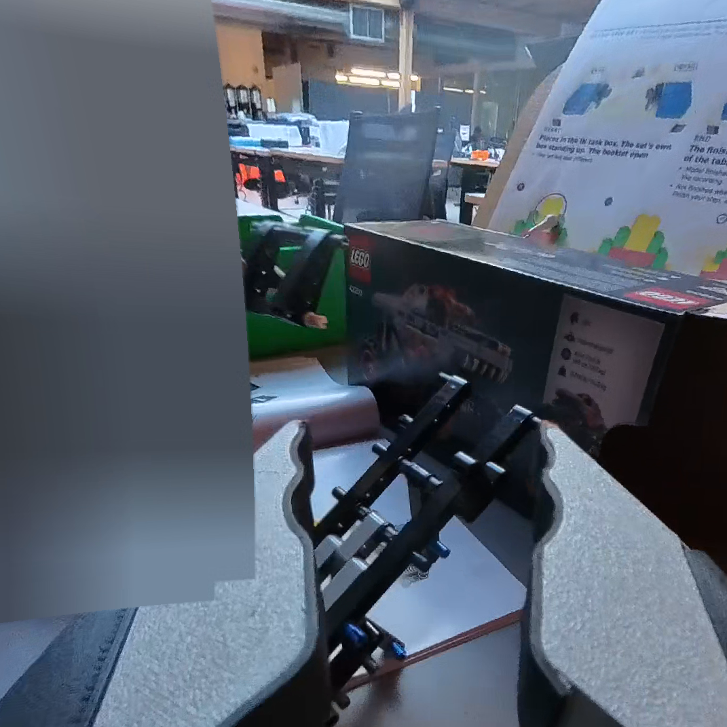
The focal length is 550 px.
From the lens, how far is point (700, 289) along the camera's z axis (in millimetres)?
268

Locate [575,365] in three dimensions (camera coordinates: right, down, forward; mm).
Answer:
(107, 3, 270)

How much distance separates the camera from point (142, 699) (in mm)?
63

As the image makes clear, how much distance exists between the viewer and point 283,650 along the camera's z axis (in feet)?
0.224

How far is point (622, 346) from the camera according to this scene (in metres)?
0.247

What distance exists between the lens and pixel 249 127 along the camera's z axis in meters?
5.204

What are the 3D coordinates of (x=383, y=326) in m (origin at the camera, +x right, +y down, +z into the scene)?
(0.016, -0.022, 0.405)

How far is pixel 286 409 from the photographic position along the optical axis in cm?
38.8

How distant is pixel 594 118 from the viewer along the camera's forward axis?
18.05 inches

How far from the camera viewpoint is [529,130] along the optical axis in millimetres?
506

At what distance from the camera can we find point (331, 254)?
0.233 m

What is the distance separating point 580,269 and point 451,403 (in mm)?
158

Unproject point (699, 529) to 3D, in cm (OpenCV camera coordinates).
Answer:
(18.9, 9.2, 27.6)
